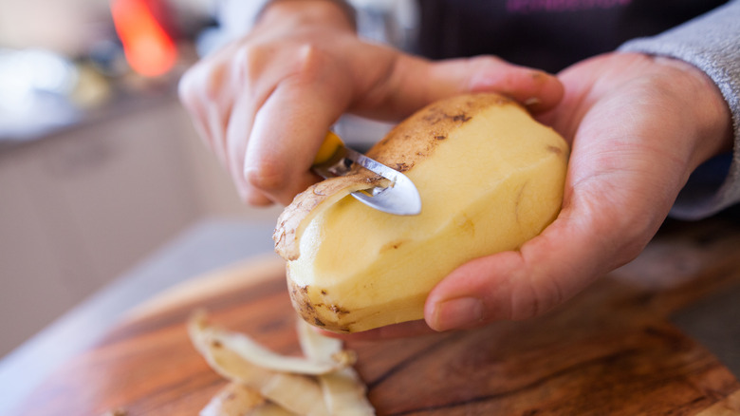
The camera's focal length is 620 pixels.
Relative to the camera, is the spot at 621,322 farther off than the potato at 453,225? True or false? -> true
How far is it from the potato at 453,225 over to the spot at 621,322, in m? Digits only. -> 0.145
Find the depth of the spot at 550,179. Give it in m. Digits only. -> 0.245
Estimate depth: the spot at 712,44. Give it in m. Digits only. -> 0.263
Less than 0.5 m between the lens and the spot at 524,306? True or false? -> true
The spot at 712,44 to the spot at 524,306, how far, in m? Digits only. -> 0.145
